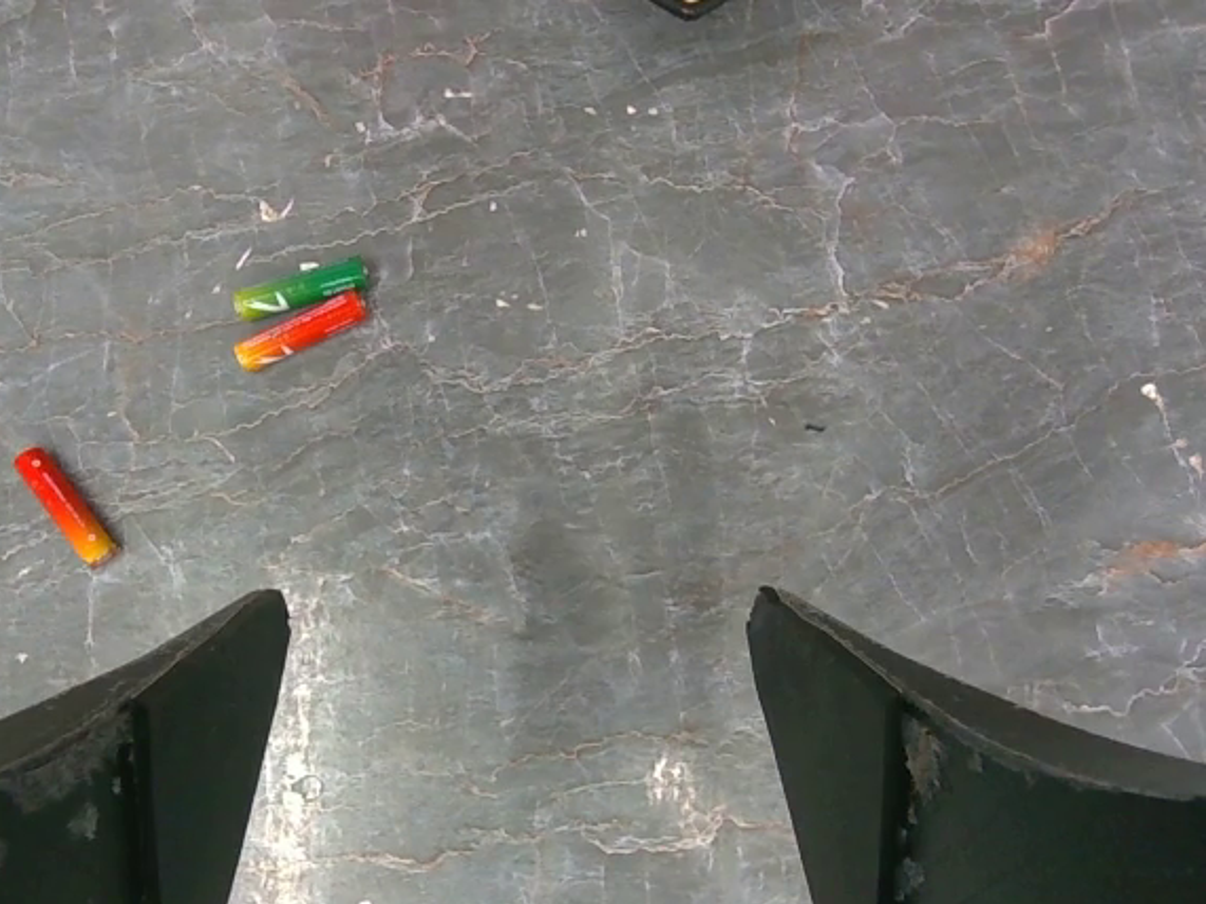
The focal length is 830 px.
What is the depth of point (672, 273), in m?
0.264
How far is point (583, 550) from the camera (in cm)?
25.6
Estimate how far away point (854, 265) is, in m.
0.261
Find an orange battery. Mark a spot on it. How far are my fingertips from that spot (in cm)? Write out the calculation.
Where the fingertips would meet: at (514, 609), depth: about 14.9 cm
Orange battery: at (39, 469), depth: about 26.0 cm
Forward = object depth - fingertip depth = 26.0 - 14.9 = 11.1 cm
Right of the fingertips: about -15.2 cm
Down from the fingertips: about -3.0 cm
Straight-line distance = sqrt(forward^2 + right^2 + down^2) = sqrt(11.1^2 + (-15.2)^2 + (-3.0)^2) = 19.1 cm
